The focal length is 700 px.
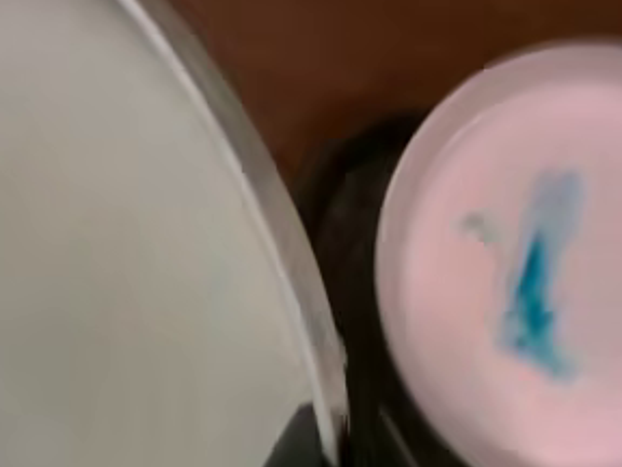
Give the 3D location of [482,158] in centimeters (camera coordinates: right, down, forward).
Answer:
(7.2, -3.2, 29.0)

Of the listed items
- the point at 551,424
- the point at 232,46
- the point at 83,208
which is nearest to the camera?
the point at 83,208

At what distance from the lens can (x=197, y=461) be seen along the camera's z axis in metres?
0.111

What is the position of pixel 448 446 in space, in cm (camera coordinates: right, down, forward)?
(5.2, 8.0, 27.1)

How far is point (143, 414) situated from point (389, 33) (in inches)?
9.89

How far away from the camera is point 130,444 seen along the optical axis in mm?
115

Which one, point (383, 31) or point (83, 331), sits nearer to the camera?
point (83, 331)

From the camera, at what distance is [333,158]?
30.1 centimetres

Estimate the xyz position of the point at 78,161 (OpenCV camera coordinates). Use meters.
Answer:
(-0.034, -0.011, 0.104)

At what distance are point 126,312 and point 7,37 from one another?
1.74 inches

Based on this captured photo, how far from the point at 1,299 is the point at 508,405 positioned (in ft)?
0.687

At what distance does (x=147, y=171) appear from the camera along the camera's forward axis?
0.325 feet

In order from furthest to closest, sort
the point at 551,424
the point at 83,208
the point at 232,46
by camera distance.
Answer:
1. the point at 232,46
2. the point at 551,424
3. the point at 83,208

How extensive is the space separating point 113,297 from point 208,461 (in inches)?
1.13

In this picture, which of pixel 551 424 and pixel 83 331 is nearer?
pixel 83 331

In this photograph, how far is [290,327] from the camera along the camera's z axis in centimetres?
9.5

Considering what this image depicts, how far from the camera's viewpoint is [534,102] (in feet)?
0.970

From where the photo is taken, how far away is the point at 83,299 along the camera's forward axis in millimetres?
112

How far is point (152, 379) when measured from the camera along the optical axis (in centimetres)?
11.0

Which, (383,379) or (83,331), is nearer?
(83,331)

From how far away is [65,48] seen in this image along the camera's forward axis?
9.9 cm

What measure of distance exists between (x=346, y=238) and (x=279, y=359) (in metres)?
0.194

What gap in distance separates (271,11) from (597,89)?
0.151 m
